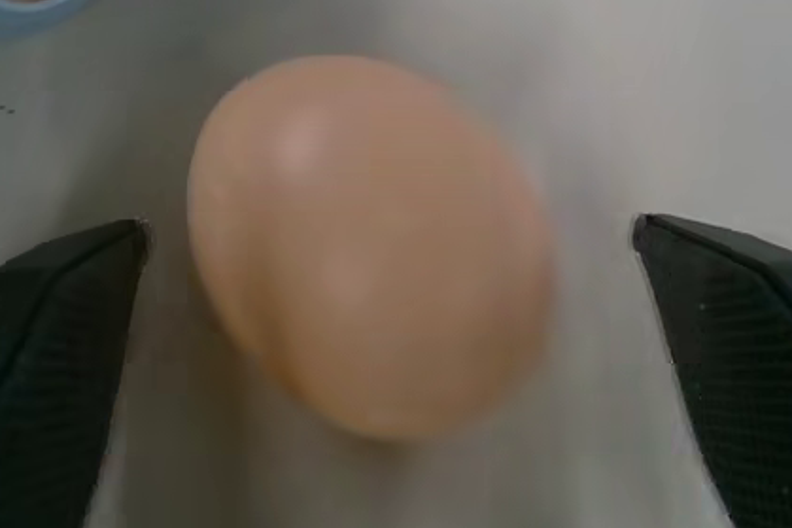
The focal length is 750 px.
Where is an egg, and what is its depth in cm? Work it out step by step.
Position in the image: (371, 228)
Opposite edges: (217, 105), (522, 379)
Apparent size = √((522 - 217)² + (379 - 105)²) = 410 px
Actual size ≈ 5.2 cm
Distance from the camera = focal length · actual size / apparent size = 750 · 5.2 / 410 = 9.5 cm
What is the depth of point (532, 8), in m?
0.15
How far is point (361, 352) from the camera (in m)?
0.08
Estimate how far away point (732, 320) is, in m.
0.08
